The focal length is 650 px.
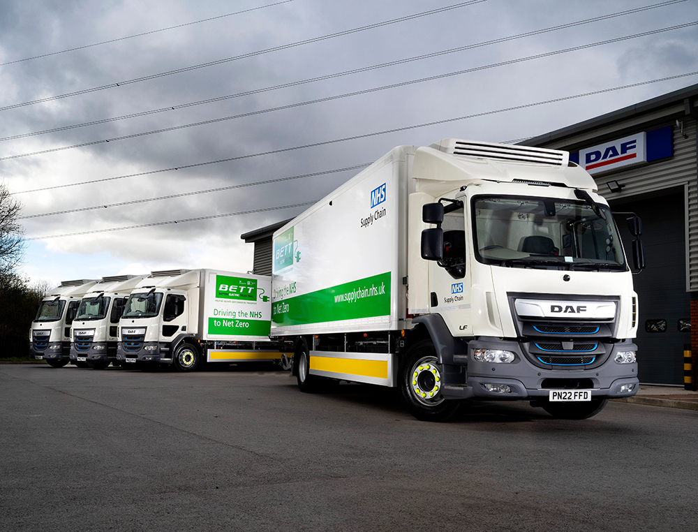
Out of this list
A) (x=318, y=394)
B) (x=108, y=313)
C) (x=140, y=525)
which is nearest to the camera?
(x=140, y=525)

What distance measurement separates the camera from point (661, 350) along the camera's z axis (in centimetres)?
1634

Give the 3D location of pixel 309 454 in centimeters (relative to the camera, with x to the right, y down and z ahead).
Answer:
(-37, 177, 609)

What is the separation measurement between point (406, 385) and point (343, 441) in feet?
7.54

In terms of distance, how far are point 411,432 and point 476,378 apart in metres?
1.01

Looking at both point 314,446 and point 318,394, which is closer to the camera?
point 314,446

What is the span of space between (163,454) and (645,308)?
47.1ft

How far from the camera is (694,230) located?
1492cm

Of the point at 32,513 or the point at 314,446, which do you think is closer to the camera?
the point at 32,513

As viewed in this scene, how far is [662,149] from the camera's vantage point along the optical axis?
15.6 meters

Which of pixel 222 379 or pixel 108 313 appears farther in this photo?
pixel 108 313

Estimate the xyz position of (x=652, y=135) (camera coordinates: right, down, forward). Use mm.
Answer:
(7453, -3192, 15914)

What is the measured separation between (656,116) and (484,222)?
31.9ft

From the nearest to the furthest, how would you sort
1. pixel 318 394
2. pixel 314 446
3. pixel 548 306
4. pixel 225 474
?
pixel 225 474
pixel 314 446
pixel 548 306
pixel 318 394

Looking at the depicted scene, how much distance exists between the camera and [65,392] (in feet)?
42.8

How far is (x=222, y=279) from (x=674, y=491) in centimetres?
1991

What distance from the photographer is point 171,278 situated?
77.8ft

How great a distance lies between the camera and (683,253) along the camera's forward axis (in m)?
15.9

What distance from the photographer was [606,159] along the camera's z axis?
17.0 m

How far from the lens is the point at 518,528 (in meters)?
3.81

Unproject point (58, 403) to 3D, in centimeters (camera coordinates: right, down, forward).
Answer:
(-477, 226, 1067)

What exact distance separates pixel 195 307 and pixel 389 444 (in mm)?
17496

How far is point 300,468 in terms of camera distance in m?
5.43
